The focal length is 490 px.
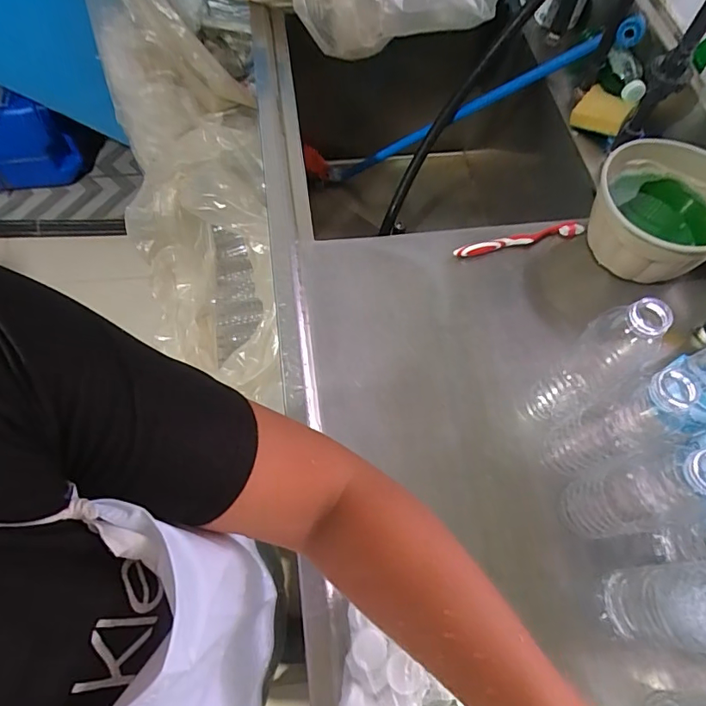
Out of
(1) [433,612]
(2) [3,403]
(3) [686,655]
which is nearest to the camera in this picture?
(2) [3,403]

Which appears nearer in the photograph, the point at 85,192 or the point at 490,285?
the point at 490,285

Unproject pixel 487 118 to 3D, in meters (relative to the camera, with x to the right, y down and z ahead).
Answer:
(0.289, -0.504, 1.047)

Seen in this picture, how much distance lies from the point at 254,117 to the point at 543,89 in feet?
2.234

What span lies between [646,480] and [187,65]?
1.197 meters

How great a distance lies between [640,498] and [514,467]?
0.419ft

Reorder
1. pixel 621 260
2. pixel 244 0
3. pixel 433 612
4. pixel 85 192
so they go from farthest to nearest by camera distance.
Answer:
pixel 85 192
pixel 244 0
pixel 621 260
pixel 433 612

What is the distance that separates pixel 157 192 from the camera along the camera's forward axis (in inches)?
42.31

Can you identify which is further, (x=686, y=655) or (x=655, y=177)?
(x=655, y=177)

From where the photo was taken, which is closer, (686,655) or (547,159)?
(686,655)

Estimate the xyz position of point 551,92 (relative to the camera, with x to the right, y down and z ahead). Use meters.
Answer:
(0.386, -0.506, 0.948)

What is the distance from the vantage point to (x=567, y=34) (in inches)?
35.34

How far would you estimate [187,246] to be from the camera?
1.178 metres

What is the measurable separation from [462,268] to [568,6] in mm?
573

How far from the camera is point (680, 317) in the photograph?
695 millimetres

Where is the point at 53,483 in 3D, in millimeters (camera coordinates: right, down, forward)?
(-118, 52, 193)

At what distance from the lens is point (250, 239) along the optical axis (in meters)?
1.048

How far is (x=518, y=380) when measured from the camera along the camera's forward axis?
55.9cm

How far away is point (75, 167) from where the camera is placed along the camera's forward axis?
1873mm

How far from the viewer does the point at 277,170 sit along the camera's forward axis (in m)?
0.843

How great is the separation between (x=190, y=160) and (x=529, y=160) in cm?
78.4

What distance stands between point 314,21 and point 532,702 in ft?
3.214

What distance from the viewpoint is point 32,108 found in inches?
65.37
